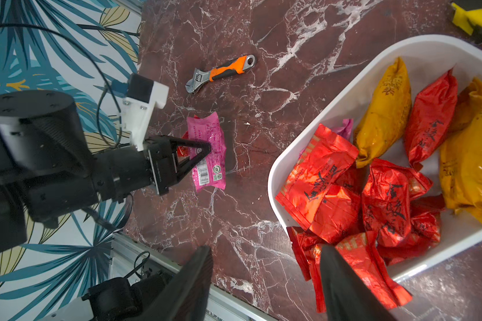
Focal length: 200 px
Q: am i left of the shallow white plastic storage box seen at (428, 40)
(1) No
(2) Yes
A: (2) Yes
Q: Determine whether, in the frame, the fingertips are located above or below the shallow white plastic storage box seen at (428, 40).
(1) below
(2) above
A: (1) below
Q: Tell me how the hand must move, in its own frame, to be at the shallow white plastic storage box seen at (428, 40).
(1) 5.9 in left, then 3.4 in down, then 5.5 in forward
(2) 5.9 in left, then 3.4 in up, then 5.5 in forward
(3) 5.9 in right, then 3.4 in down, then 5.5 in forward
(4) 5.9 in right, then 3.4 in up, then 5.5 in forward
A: (4) 5.9 in right, then 3.4 in up, then 5.5 in forward
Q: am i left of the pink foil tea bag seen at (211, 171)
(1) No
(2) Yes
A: (1) No
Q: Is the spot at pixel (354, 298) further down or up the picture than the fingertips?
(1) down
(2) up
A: (1) down
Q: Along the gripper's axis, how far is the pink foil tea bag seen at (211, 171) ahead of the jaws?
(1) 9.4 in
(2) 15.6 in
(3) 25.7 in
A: (1) 9.4 in
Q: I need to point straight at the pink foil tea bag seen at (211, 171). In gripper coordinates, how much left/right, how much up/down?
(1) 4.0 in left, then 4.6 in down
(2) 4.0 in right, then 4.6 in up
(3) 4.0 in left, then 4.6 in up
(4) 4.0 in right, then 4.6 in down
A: (1) 4.0 in left, then 4.6 in down
